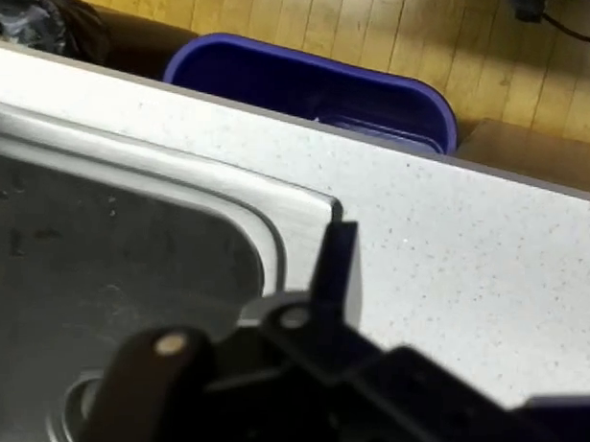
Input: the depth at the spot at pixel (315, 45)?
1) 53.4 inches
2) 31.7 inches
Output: 1
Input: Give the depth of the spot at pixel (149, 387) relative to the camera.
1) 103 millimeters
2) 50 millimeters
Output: 1
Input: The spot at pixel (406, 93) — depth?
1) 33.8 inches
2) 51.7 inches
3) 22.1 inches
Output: 1
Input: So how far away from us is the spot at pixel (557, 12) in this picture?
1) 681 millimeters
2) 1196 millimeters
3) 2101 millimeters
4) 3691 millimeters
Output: 2
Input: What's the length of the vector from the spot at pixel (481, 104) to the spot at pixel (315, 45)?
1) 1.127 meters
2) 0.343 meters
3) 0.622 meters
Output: 2
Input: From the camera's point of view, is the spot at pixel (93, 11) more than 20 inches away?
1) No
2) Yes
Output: 2
